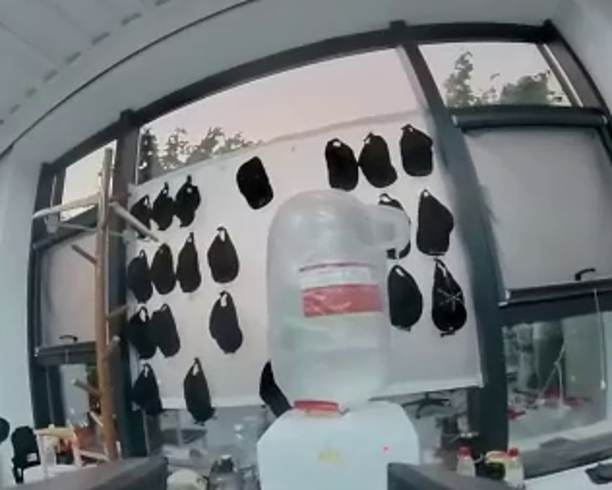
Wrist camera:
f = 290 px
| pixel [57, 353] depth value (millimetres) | 1368 |
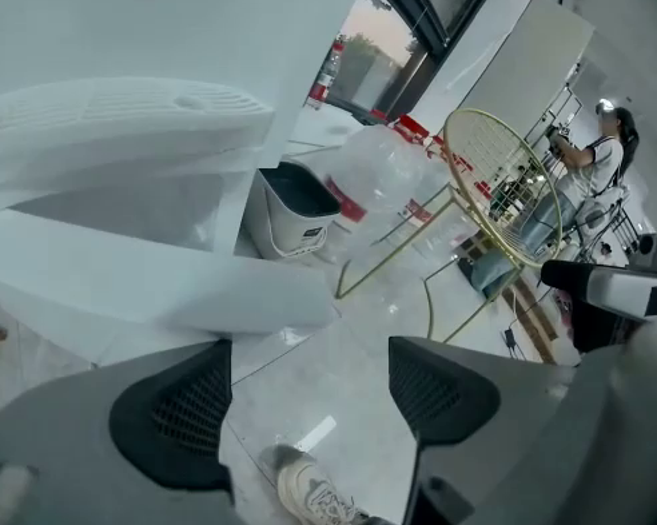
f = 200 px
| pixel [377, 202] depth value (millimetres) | 543 |
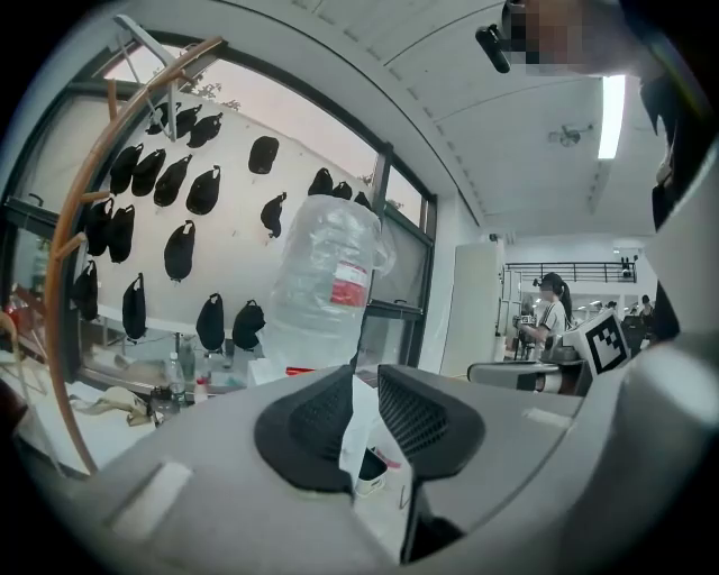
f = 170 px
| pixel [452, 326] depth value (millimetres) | 1540 |
